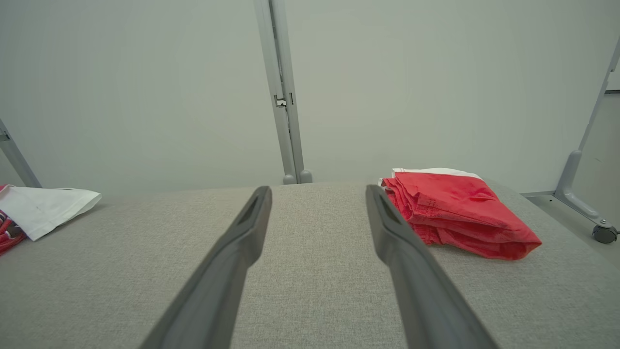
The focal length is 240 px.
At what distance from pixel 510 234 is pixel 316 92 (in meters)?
0.570

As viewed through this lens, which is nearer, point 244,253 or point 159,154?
point 244,253

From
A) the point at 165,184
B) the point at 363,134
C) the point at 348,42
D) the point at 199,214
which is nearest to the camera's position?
the point at 199,214

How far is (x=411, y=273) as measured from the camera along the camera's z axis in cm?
6.6

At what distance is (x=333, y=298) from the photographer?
0.236 meters

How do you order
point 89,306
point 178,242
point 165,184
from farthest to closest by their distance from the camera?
point 165,184, point 178,242, point 89,306

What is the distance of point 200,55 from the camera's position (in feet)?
2.101

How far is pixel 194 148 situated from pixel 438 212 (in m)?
0.724

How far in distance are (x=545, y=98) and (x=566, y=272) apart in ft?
2.270

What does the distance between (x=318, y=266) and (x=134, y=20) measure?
771 mm

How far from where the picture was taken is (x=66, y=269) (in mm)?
304

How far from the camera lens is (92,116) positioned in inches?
28.38

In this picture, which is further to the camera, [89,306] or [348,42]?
[348,42]

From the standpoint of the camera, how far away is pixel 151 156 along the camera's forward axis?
0.776 m

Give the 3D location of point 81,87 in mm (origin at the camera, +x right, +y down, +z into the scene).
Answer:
(-681, -264, 680)

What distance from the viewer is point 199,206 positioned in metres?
0.421

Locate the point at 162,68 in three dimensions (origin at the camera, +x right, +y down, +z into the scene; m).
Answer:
(-0.410, -0.301, 0.656)

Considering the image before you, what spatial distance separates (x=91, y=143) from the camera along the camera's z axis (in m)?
0.761

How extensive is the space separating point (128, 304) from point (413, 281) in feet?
1.018

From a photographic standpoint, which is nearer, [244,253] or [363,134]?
[244,253]

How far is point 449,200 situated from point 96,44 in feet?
3.035

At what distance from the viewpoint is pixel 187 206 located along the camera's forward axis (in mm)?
425

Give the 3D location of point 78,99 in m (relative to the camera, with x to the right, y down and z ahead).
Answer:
(-0.704, -0.233, 0.697)
